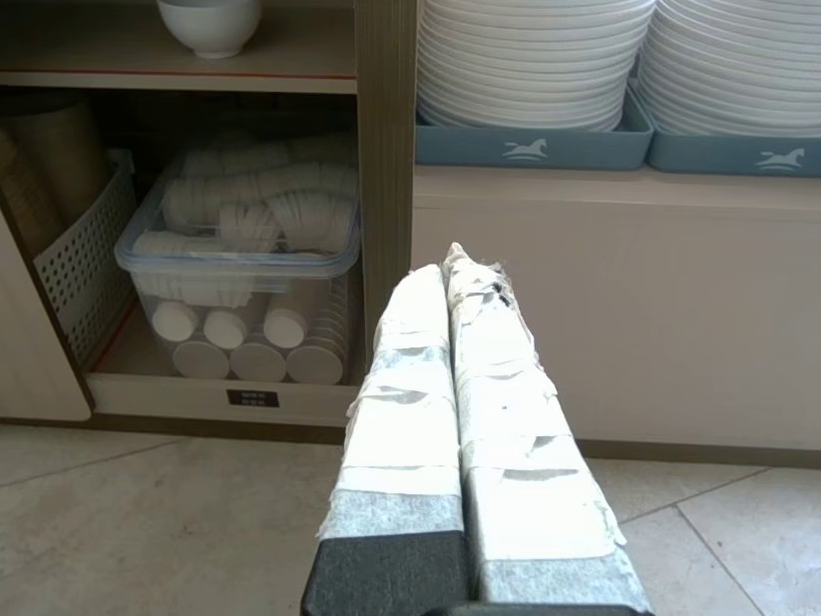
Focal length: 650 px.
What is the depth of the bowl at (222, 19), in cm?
70.4
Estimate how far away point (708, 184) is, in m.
0.677
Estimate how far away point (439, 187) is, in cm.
67.3
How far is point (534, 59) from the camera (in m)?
0.640
